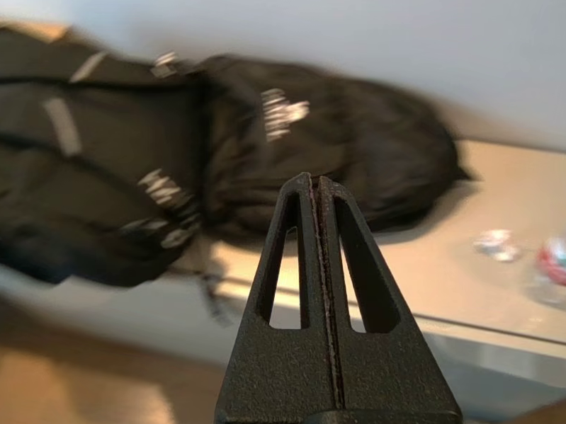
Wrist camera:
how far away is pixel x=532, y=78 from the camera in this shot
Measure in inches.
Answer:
About 27.0 inches from the camera.
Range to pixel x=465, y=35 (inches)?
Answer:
Close to 25.7 inches.
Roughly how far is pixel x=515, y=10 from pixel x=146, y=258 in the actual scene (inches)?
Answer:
About 23.2 inches.
